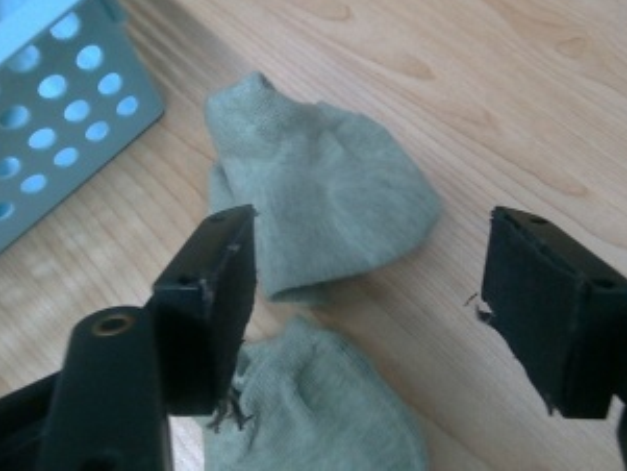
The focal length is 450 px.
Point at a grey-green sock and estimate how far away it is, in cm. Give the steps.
Position in the image: (313, 163)
Endpoints: (246, 79), (367, 269)
Size in the image = √((367 − 246)² + (269 − 79)²) = 225 px
True size ≈ 8.8 cm
Distance = focal length × true size ÷ size in the image = 450 × 8.8 ÷ 225 = 17.6 cm
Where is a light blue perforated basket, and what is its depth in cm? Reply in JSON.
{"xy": [53, 61], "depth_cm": 13.8}
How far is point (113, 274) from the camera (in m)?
0.180
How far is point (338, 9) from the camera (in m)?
0.220
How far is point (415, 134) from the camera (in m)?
0.198
